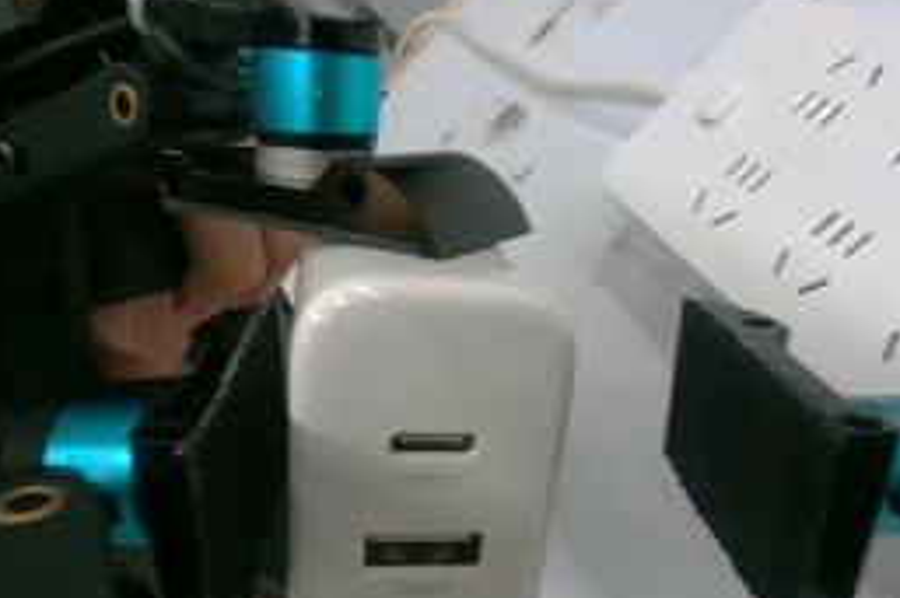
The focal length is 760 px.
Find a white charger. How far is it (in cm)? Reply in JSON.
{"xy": [432, 340], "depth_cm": 7.2}
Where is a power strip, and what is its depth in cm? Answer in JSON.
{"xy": [898, 180], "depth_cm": 19.1}
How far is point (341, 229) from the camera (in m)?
0.082
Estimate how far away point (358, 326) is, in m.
0.072
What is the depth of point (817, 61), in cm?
22.9
